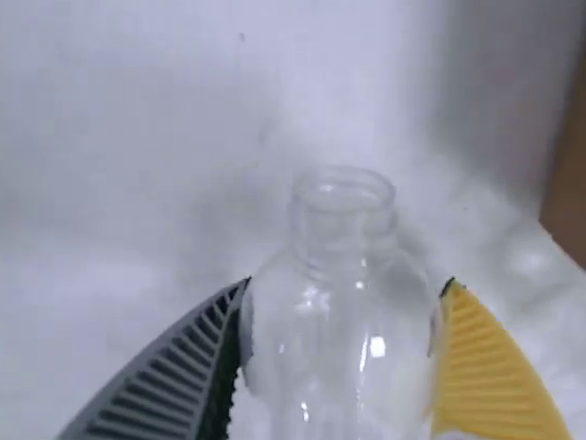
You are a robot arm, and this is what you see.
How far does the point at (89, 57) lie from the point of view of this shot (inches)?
around 4.3 in
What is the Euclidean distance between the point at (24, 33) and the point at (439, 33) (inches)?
around 3.6 in
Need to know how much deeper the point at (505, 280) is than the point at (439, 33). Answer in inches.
around 1.0 in
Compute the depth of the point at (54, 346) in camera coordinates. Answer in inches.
around 5.6 in
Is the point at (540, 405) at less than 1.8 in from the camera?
no
